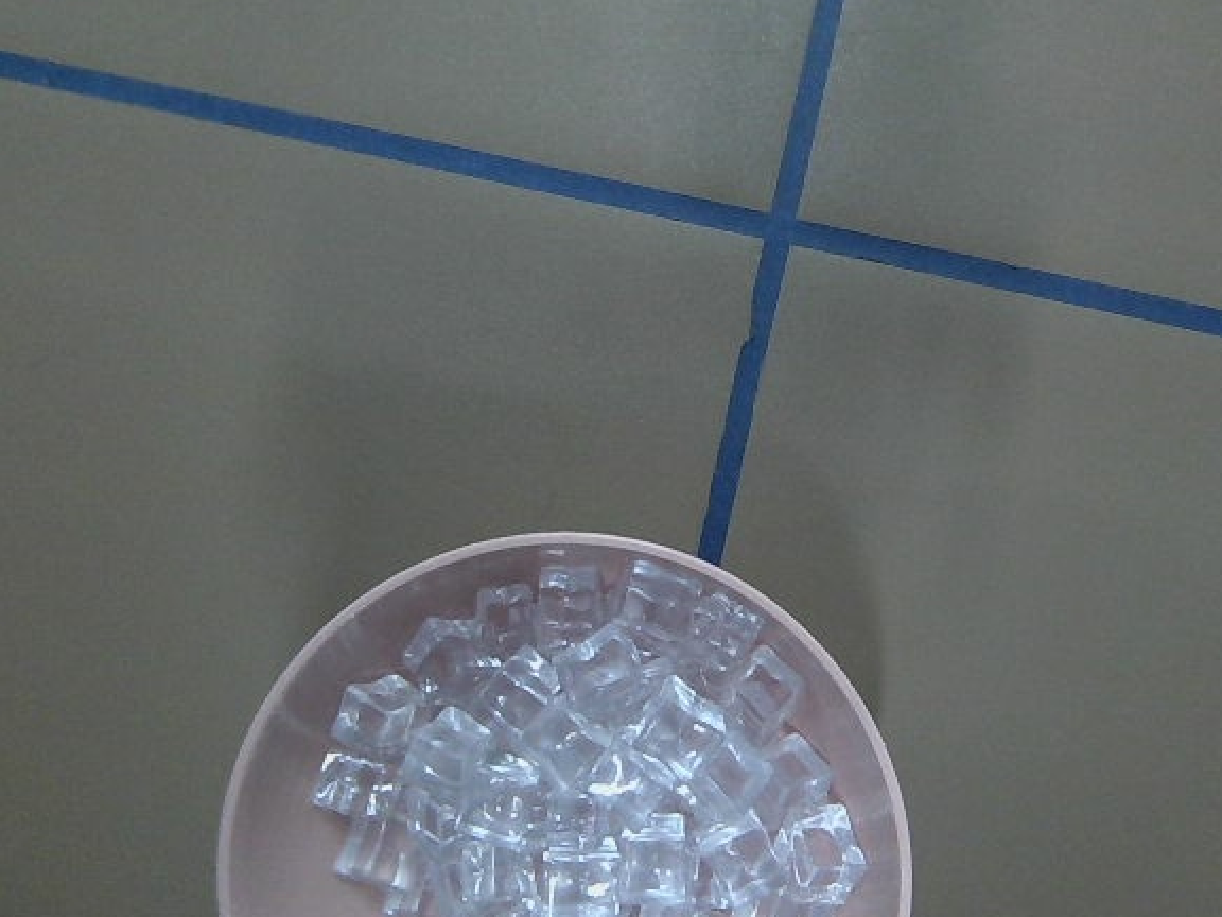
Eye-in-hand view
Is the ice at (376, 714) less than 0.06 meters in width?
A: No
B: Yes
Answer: B
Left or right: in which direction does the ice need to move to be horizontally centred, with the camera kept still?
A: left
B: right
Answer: B
